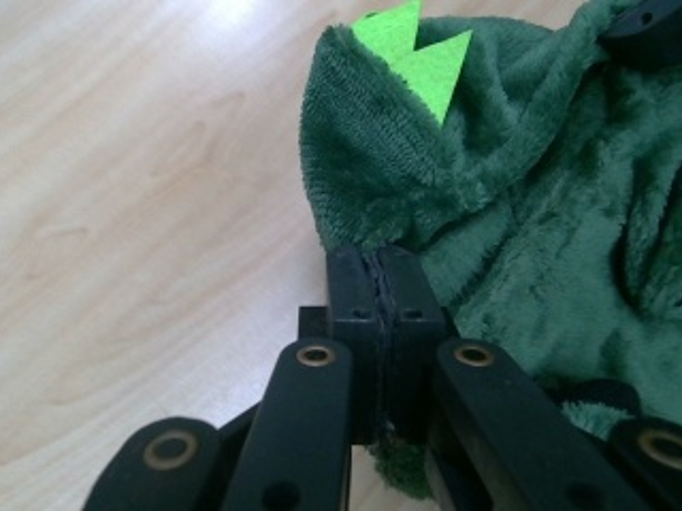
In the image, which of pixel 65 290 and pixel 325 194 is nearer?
pixel 325 194

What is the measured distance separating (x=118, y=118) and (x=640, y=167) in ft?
0.72

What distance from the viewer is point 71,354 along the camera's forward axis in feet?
0.59

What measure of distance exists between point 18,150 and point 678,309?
282 mm

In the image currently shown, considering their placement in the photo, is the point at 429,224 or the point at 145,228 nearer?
the point at 429,224

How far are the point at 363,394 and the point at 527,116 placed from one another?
3.37 inches

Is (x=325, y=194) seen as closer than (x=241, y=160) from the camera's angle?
Yes

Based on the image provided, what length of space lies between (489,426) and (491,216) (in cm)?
8.1

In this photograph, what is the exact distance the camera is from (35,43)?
0.24 meters

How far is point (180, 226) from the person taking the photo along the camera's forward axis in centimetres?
20.1

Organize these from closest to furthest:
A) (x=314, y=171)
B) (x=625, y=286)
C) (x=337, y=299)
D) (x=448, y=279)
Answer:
(x=337, y=299) → (x=314, y=171) → (x=448, y=279) → (x=625, y=286)

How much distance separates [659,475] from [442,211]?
72mm

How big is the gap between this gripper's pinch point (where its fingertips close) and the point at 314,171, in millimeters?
30

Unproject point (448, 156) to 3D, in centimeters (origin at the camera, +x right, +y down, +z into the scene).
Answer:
(2.5, -2.3, 10.9)

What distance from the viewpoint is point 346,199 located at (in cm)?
10.6

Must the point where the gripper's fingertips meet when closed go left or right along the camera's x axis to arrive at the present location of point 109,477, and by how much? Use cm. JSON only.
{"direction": "left", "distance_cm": 3.0}

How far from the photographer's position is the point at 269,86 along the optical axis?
0.749 feet

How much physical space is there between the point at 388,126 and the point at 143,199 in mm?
143

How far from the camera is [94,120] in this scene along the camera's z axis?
0.724 feet

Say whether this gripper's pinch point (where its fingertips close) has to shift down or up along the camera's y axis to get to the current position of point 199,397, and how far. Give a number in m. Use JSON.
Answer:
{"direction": "down", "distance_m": 0.047}

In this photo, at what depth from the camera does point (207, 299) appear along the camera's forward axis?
0.19 metres

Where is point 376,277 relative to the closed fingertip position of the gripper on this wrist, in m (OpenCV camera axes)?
(0.003, -0.003, -0.020)

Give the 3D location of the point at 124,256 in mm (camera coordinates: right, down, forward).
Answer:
(-94, 0, 196)

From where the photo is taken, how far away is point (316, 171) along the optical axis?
0.10 metres

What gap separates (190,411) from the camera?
0.17m

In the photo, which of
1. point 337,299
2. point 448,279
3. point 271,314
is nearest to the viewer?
point 337,299

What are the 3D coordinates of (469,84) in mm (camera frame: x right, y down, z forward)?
(34, -46, 125)
